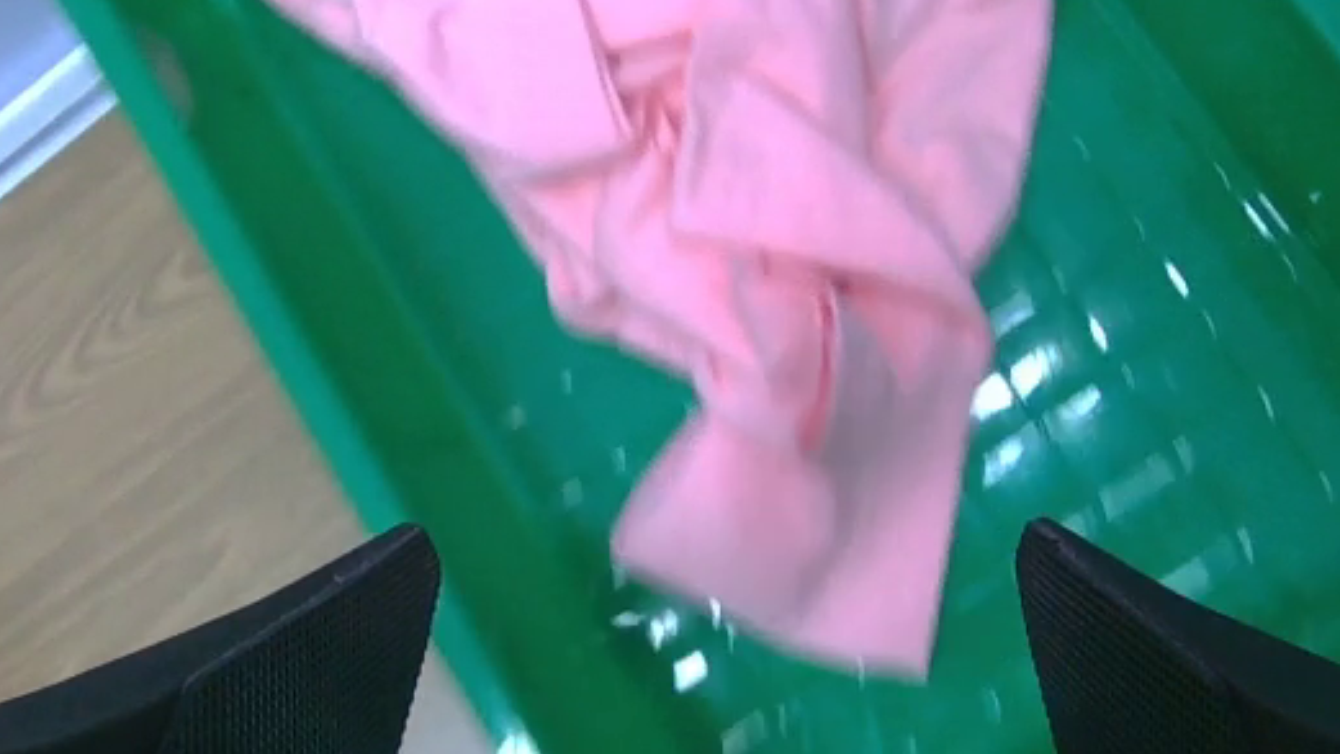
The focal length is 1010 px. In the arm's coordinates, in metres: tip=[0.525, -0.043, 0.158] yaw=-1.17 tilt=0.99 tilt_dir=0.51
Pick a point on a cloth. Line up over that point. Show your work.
Cloth: at (729, 34)
Going straight down, the gripper lands at: (810, 537)
Error right in the image ≈ -0.015 m
Error up in the image ≈ 0.125 m
Image right, in the arm's axes = (cos(yaw), sin(yaw)) = (cos(-1.17), sin(-1.17)) = (0.390, -0.921)
Image up, in the arm's axes = (-sin(yaw), cos(yaw)) = (0.921, 0.390)
Move = error right × image right + error up × image up = -0.015 × (0.390, -0.921) + 0.125 × (0.921, 0.390) = (0.109, 0.063) m
Target = tip + move = (0.525, -0.043) + (0.109, 0.063) = (0.634, 0.020) m
Length of the move = √(0.109² + 0.063²) = 0.126 m
Already lined up (within 0.02 m)? 0.126 ≥ 0.02, so no
